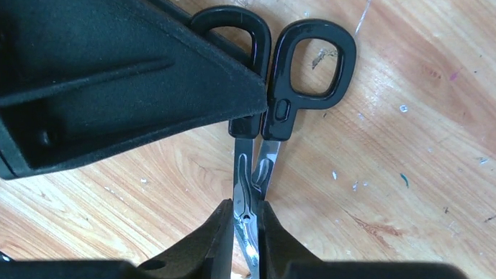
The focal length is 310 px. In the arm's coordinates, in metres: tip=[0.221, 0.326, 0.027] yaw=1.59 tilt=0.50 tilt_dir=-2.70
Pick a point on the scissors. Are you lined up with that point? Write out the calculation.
Scissors: pixel (287, 100)
Where the gripper would land: (250, 198)
Offset right in the picture: about 0.018 m
Offset up in the picture: about 0.053 m
Picture right, in the arm's axes = (cos(yaw), sin(yaw)) = (cos(1.59), sin(1.59)) = (-0.019, 1.000)
Picture up, in the arm's axes = (-sin(yaw), cos(yaw)) = (-1.000, -0.019)
Move = offset right * picture right + offset up * picture up = 0.018 * (-0.019, 1.000) + 0.053 * (-1.000, -0.019) = (-0.053, 0.017) m
Goal = tip + move = (0.221, 0.326) + (-0.053, 0.017) = (0.168, 0.343) m
Distance to move = sqrt((-0.053)^2 + 0.017^2) = 0.056 m
Lined up (within 0.02 m)? 0.056 >= 0.02, so no
